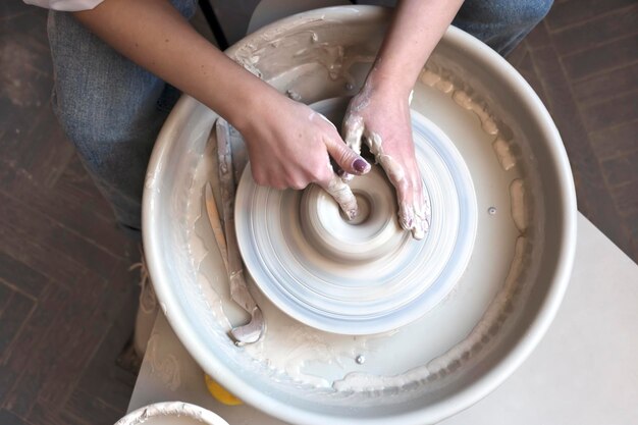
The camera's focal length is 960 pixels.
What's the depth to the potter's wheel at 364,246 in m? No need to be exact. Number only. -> 1.2
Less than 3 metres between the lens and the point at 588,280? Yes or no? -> Yes.
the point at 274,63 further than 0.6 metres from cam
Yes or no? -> Yes.
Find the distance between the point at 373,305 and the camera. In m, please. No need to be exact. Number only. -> 1.2
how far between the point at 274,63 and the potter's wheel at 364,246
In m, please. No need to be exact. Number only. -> 0.3
